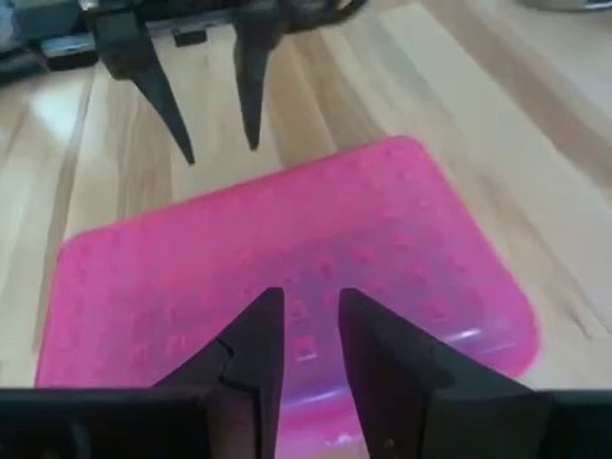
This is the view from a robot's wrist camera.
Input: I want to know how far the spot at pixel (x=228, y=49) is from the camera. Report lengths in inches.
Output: 17.0 in.
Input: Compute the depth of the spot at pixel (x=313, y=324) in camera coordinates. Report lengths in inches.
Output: 6.5 in.
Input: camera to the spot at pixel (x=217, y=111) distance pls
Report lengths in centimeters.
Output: 36.9 cm.
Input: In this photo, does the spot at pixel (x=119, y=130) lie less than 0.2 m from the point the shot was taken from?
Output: No.
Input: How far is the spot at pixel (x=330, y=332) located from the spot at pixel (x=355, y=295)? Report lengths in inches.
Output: 2.5 in.
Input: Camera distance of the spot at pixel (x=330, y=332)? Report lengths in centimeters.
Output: 16.1 cm.
